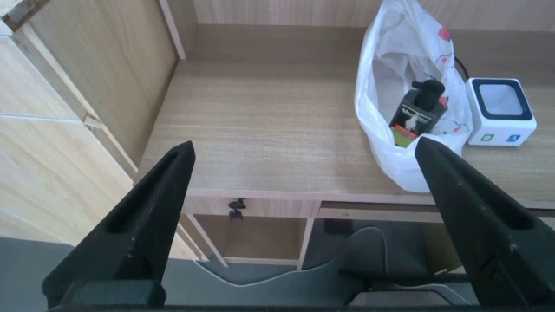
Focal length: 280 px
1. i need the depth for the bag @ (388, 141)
About 0.383 m.
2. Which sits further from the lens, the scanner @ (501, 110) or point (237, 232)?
Point (237, 232).
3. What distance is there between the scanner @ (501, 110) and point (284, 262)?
About 0.764 m.
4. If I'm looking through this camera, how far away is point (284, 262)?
About 1.007 m.
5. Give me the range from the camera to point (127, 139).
About 0.499 m.
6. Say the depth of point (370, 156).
About 0.497 m.
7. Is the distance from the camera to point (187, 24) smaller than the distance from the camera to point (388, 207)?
No.
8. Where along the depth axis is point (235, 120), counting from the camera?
About 0.543 m.
